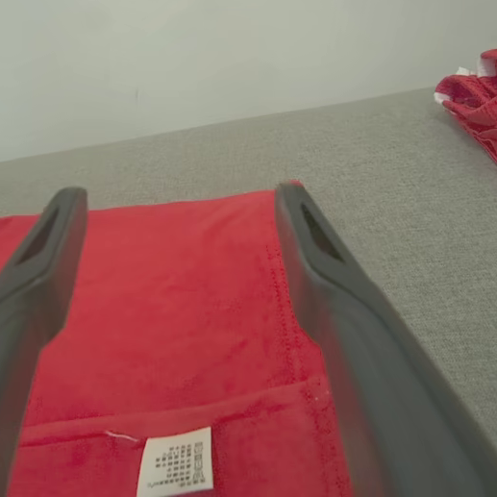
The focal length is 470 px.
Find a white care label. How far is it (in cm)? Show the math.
Location: (178, 464)
Edges: (141, 463), (210, 460)
Size in the image = sqrt((210 - 141)**2 + (463 - 460)**2) = 69 px
True size ~ 2.6 cm
Distance from the camera = focal length * true size / size in the image = 470 * 2.6 / 69 = 17.7 cm
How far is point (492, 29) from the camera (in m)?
0.585
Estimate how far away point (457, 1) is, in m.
0.573
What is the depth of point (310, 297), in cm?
8.3
